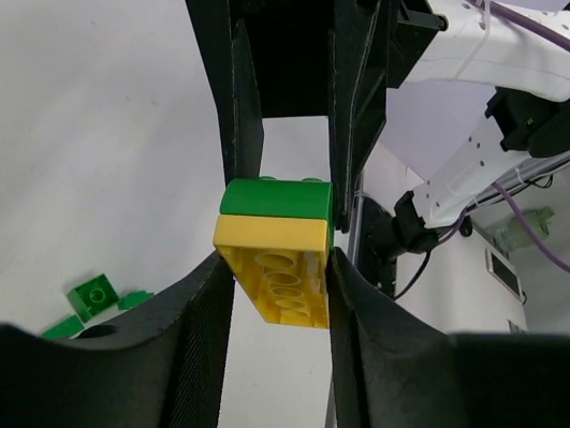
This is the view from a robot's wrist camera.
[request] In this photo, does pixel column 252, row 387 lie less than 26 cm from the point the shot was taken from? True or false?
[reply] false
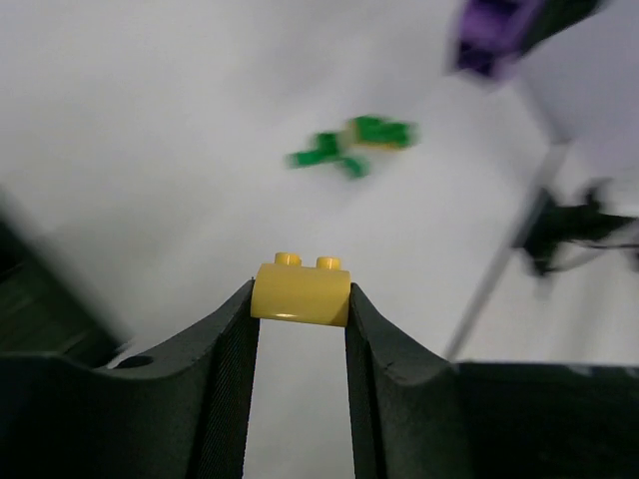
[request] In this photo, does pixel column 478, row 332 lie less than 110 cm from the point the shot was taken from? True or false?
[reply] true
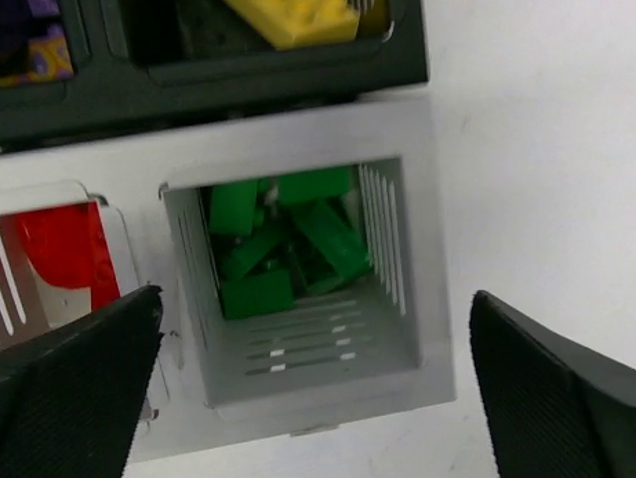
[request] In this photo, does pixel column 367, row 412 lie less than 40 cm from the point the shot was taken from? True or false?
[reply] true
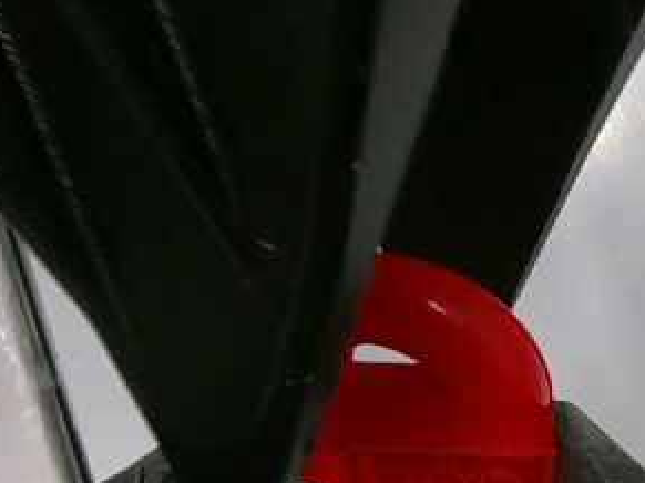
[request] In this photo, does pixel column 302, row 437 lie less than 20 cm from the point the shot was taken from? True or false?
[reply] true
